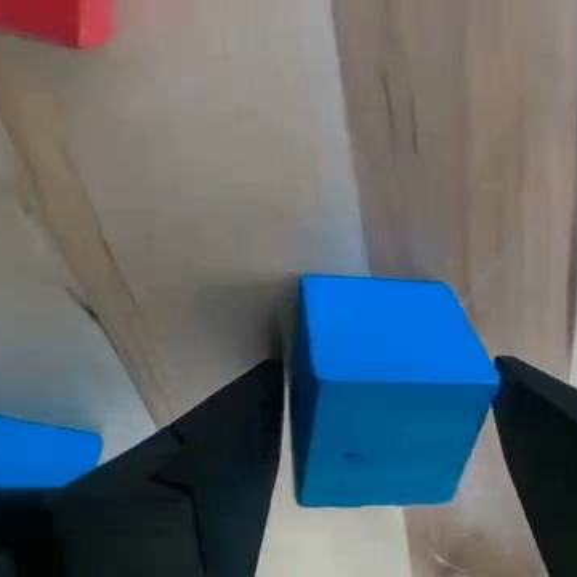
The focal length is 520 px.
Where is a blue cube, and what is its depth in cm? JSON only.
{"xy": [393, 369], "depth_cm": 8.1}
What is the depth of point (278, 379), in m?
0.097
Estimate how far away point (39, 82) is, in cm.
7.7
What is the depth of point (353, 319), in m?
0.091
